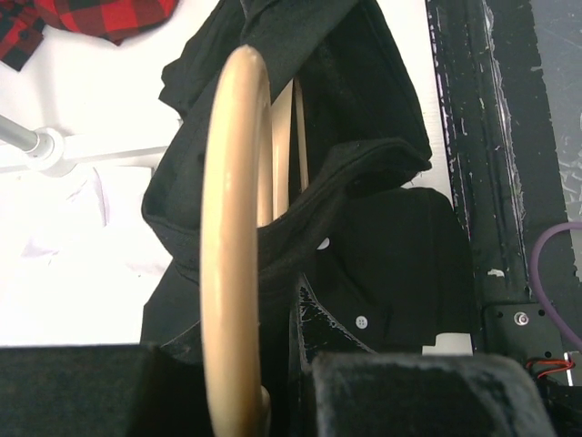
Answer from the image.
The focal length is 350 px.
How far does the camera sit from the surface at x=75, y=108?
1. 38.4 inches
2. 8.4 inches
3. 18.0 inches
3
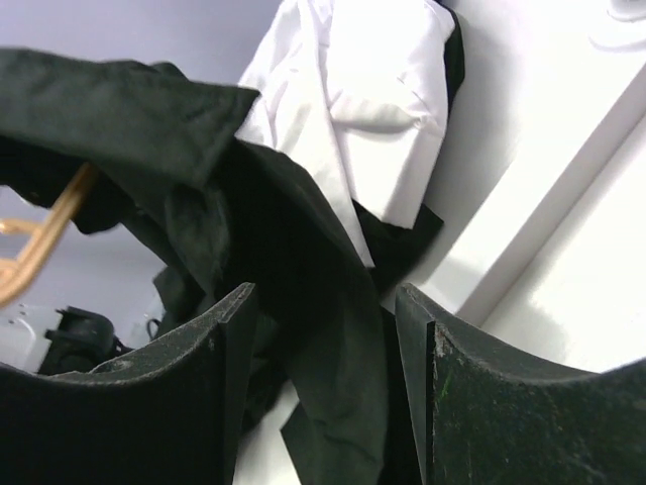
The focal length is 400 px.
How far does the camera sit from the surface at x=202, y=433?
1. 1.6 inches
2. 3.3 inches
2
